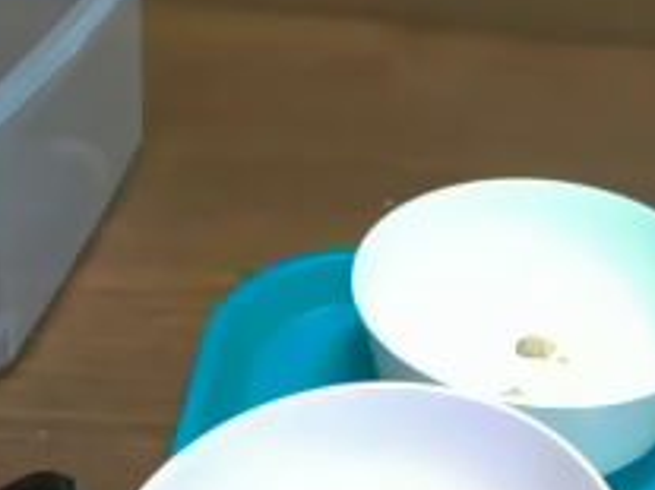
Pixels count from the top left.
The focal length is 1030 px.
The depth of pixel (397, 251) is 35.1cm.
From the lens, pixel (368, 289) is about 33.1cm away.
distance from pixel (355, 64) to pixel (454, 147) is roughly 9.7cm
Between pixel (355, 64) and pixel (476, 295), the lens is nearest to pixel (476, 295).
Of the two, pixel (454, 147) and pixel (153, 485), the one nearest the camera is pixel (153, 485).
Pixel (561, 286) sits 36.3cm from the camera.
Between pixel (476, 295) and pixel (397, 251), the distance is 3.5cm.
